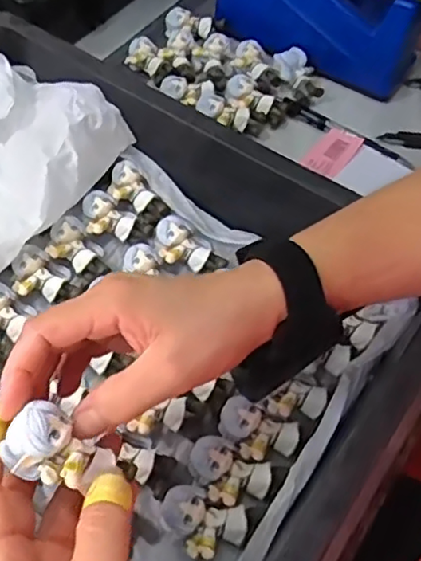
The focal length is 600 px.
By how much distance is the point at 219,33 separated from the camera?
0.586 meters

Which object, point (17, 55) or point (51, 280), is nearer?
point (51, 280)

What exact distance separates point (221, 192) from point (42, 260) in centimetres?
15.6

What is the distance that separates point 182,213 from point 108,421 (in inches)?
9.90

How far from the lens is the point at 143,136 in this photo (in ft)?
1.611

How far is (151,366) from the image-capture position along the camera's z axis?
0.274 m

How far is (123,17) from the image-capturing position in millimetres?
701

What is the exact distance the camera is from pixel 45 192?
0.447 m

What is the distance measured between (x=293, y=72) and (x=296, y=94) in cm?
2.1

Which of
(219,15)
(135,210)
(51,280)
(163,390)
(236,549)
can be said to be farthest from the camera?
(219,15)

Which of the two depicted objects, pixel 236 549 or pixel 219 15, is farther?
pixel 219 15

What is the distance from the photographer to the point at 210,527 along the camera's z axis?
1.192ft

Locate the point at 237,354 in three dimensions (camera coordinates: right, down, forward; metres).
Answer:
(0.012, 0.034, 0.288)

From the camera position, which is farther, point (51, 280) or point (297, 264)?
point (51, 280)

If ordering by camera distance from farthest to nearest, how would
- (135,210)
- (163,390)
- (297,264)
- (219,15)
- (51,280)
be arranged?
(219,15) → (135,210) → (51,280) → (297,264) → (163,390)

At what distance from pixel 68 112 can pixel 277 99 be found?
0.202 meters

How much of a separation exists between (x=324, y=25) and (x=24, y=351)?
0.436 meters

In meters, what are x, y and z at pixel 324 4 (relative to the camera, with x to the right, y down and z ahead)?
(0.101, -0.249, 0.543)

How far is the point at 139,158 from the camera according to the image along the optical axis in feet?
1.668

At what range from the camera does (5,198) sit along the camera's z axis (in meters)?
0.463

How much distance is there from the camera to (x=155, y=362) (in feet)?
0.899

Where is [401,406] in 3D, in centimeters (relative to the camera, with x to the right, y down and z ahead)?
(10.2, 6.8, 34.6)

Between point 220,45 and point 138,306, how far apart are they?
39.6 centimetres
